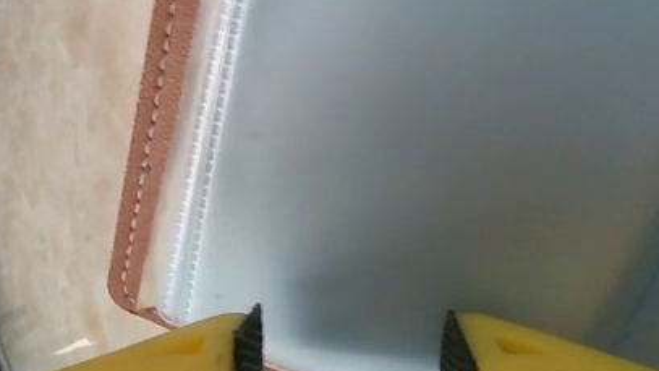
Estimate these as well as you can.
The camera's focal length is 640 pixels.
In the gripper's camera frame: up or down to point at the card holder at 415,109?
up
how far do I still have to push forward to be even with the card holder at 415,109
I need it in millimeters. Just the number.
12
